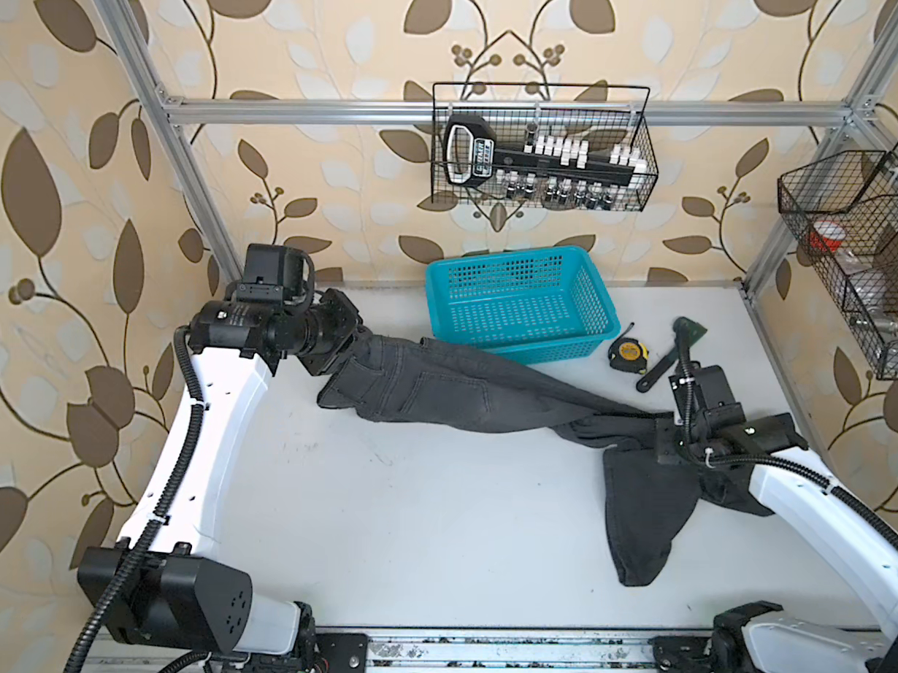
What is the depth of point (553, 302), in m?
1.202
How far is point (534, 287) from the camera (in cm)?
120.1
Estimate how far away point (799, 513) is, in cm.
52.3
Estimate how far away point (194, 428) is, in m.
0.447
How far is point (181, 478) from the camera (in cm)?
42.8
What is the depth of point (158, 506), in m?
0.415
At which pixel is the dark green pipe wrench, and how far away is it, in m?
(689, 330), 1.129 m
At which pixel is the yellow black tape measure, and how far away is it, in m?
(628, 354), 1.066 m
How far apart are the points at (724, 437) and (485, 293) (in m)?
0.683
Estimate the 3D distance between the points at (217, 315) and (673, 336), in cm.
92.6
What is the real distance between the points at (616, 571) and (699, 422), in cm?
32.5
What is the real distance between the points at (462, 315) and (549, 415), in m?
0.375
